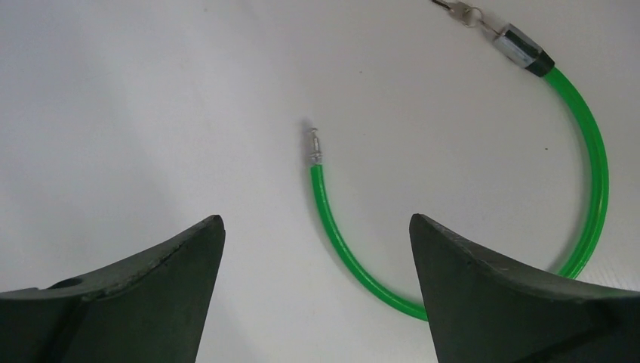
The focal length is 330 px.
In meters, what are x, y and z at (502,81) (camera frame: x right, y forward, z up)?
(0.176, 0.314, 0.098)

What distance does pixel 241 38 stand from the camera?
294 millimetres

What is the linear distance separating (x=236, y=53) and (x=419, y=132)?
185mm

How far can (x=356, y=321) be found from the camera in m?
0.308

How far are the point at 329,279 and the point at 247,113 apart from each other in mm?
172

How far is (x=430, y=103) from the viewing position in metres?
0.309

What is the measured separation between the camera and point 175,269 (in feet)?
0.320

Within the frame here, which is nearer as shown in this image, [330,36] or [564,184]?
[330,36]

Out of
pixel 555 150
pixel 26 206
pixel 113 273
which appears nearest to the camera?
pixel 113 273

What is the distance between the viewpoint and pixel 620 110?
325mm

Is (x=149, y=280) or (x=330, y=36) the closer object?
(x=149, y=280)

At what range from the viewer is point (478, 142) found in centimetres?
31.4

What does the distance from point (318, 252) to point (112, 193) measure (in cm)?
19.3

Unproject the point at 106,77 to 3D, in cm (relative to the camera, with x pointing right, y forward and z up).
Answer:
(-19.1, 28.5, 9.3)

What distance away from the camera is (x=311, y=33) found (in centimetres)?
29.9

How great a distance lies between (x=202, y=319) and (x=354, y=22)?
280 millimetres

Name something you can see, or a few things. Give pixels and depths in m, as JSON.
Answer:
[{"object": "bare metal pin", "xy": [316, 147], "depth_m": 0.297}]

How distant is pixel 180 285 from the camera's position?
0.333 feet
